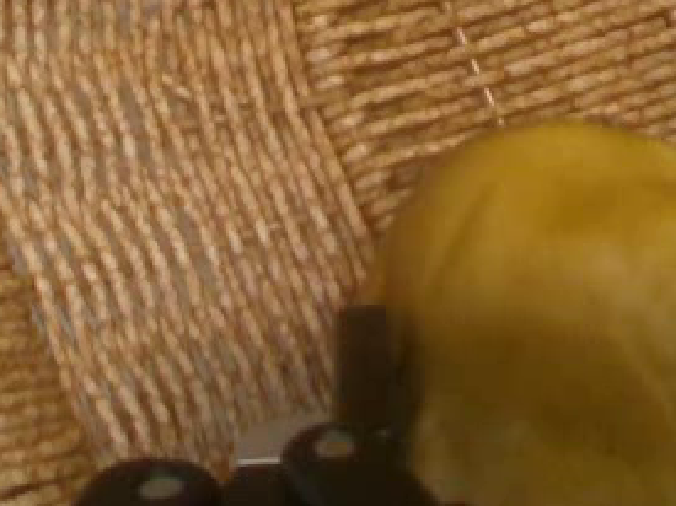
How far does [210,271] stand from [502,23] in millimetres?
59

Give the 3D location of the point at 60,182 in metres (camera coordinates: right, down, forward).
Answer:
(-0.042, -0.011, 0.223)

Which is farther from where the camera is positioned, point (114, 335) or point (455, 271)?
point (114, 335)

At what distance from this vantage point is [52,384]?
0.221 m

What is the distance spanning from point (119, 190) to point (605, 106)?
0.075 metres

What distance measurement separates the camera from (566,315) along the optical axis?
0.568ft

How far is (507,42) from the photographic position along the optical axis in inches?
9.01

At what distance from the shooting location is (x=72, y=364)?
0.222m

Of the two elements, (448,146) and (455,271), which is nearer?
(455,271)

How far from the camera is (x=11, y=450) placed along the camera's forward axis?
0.702ft

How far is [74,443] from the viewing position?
0.221 meters

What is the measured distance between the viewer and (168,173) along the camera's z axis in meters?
0.228

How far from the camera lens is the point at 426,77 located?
0.765ft

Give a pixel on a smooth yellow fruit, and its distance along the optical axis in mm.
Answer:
[576, 276], 173 mm

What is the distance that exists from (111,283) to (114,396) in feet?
0.055

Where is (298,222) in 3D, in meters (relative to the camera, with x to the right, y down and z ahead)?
(-0.006, -0.005, 0.234)

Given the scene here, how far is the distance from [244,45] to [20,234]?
0.046 meters
